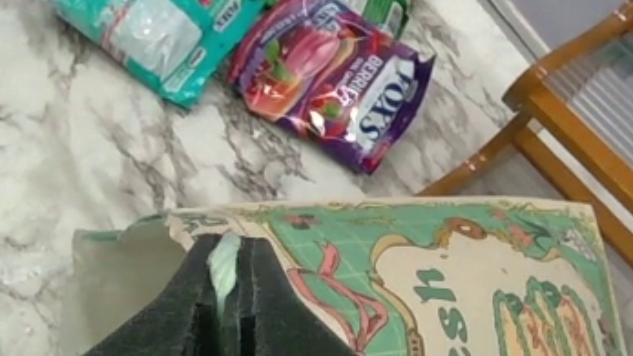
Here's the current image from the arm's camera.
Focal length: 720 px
If the teal packet at [165, 28] were pushed straight toward the purple-pink packet at [316, 70], which way would it move from the camera's view, left or right? right
If the image were rotated 180 degrees in its own plane, which side of the teal packet at [165, 28] would the purple-pink packet at [316, 70] be on, left or right? left
